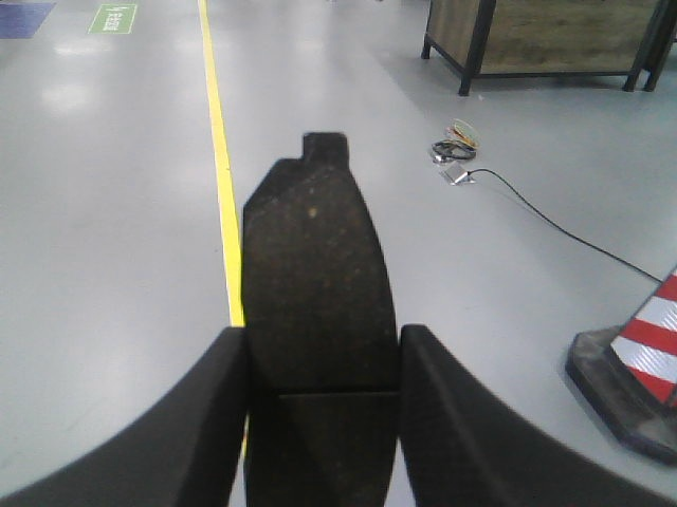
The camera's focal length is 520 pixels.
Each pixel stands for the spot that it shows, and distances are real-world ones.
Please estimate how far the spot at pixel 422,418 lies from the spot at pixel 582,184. Around 2.39 m
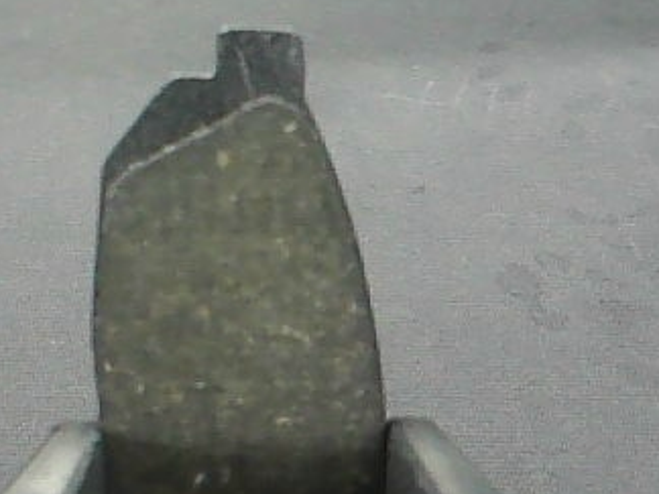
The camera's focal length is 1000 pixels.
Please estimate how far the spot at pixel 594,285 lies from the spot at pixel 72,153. Around 0.29 m
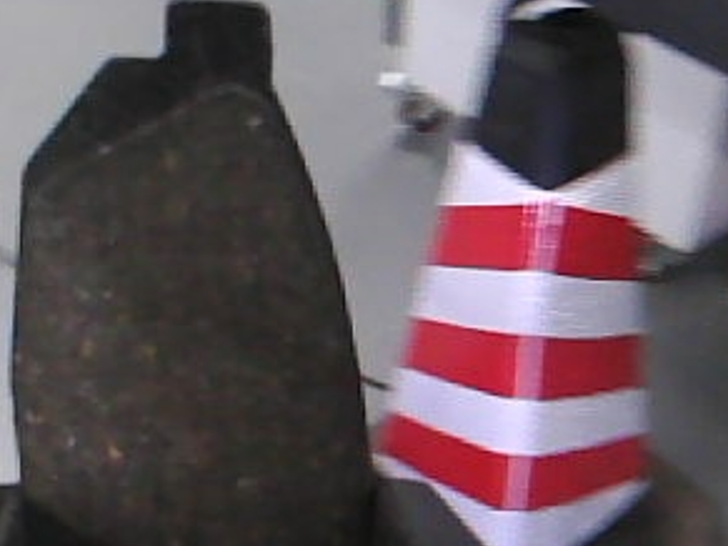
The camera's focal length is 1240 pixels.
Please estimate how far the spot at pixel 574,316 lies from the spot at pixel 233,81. Around 1.01 m
